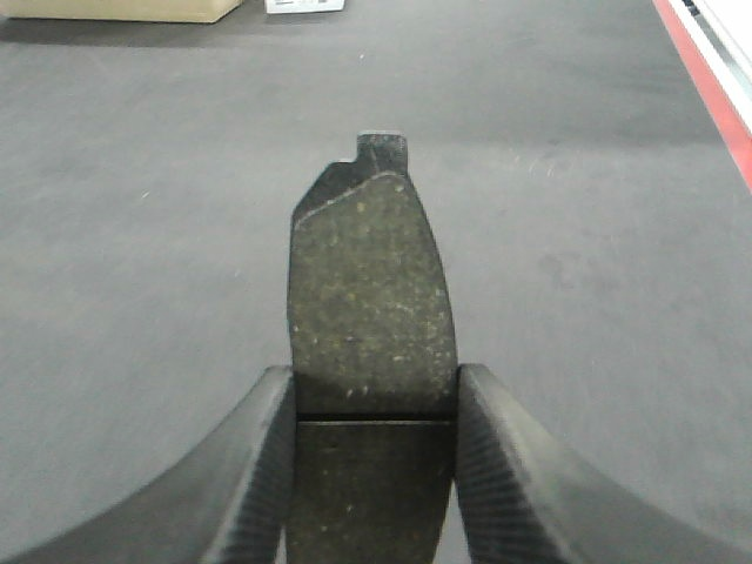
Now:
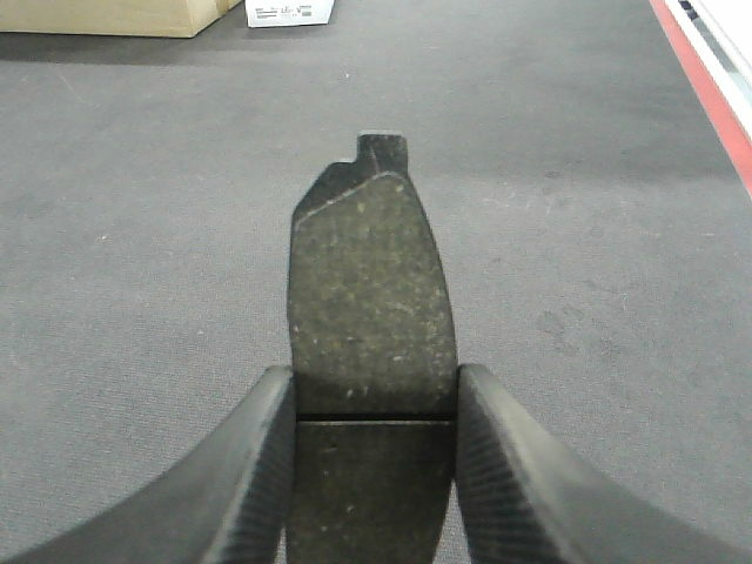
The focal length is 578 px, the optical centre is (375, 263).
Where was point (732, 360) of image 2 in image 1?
[710, 291]
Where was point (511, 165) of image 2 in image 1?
[516, 133]
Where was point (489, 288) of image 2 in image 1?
[495, 236]
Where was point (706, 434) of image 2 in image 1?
[685, 349]
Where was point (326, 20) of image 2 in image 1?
[341, 7]
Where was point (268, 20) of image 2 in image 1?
[286, 7]
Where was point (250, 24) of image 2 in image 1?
[269, 10]
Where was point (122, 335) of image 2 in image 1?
[168, 274]
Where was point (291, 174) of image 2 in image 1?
[313, 142]
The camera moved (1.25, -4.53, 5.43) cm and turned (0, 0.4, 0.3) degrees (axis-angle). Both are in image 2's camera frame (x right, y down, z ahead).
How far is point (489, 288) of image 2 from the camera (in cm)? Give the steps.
In image 1: (495, 236)
Lens distortion: small
Corrected for the turn = (495, 236) rotated by (0, -0.4, -0.3) degrees = (491, 235)
Shift in y = 235 - 288 = -53 px
Pixels from centre = 235 - 263 = -28 px
Depth = (focal length * move down - pixels from centre * move ahead) / shift = (578 * (-4.53) - (-28) * 5.43) / (-53) = (-2618.34 - (-152.04)) / (-53) = -2466.3 / (-53) = 46.5 cm
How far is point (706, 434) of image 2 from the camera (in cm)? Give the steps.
In image 1: (685, 349)
Lens distortion: small
Corrected for the turn = (685, 349) rotated by (0, -0.4, -0.3) degrees = (680, 347)
Shift in y = 347 - 434 = -87 px
Pixels from centre = 347 - 263 = 84 px
Depth = (focal length * move down - pixels from centre * move ahead) / shift = (578 * (-4.53) - 84 * 5.43) / (-87) = (-2618.34 - 456.12) / (-87) = -3074.46 / (-87) = 35.3 cm
